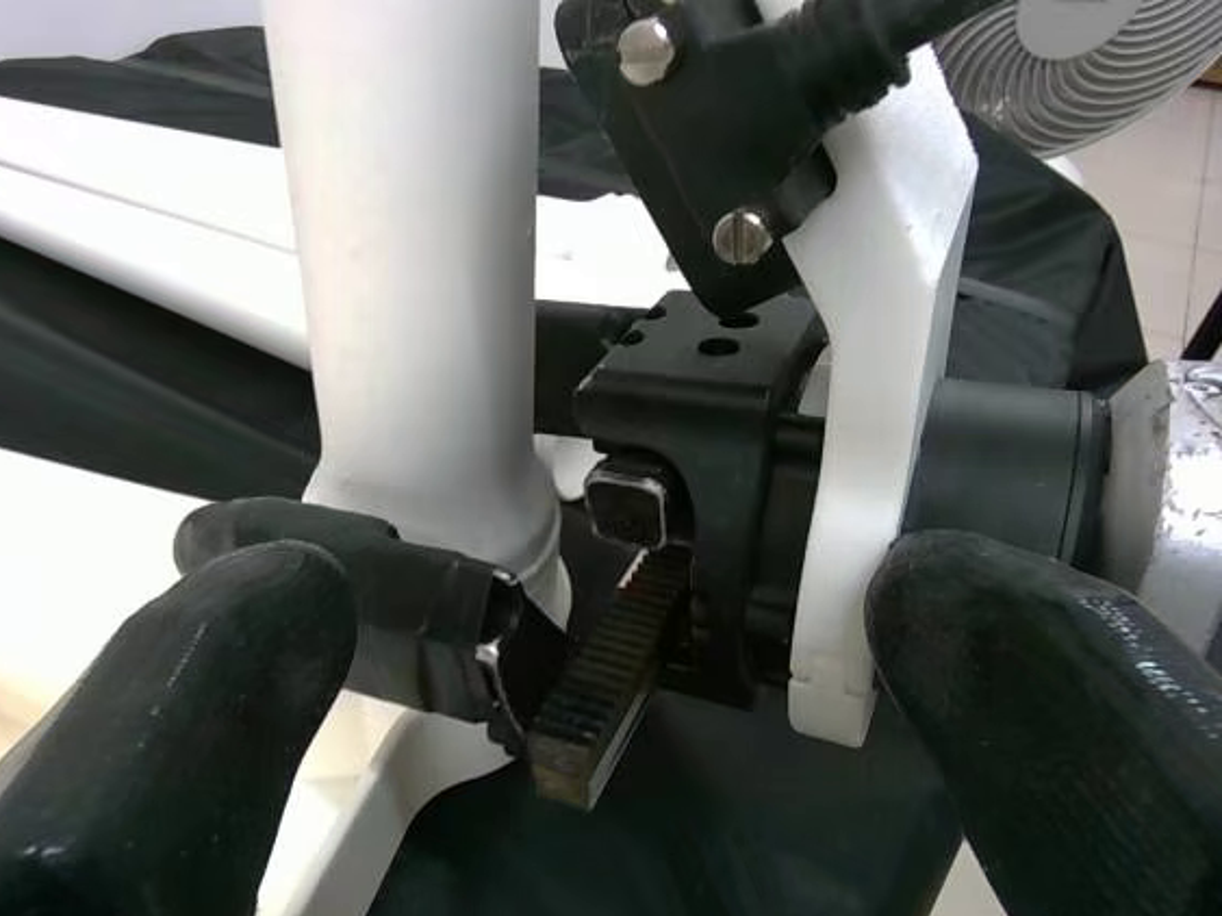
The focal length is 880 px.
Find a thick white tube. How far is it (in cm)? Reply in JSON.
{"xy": [404, 96], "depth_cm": 11.7}
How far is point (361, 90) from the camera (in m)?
0.12
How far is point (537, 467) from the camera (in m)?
0.16
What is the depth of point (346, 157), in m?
0.12
